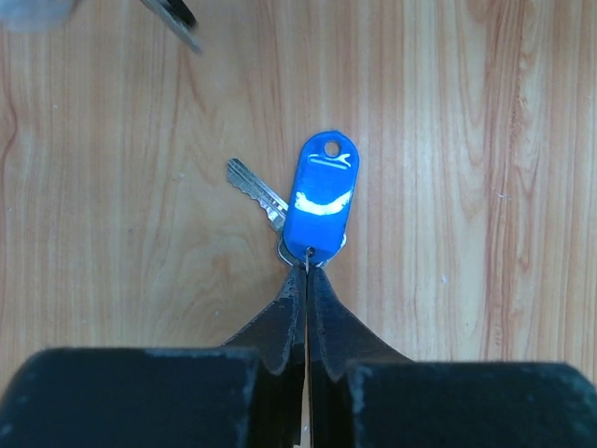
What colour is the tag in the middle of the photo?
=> Bright blue
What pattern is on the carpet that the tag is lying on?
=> The tag isn't on a carpet; it is lying on a surface with a wood grain.
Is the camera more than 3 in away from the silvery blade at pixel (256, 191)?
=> yes
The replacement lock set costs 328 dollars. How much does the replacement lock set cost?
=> The replacement lock set costs 328 dollars.
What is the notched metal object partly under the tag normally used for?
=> It is a key, used for locking and unlocking something such as a door.
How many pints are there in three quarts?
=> Six pints
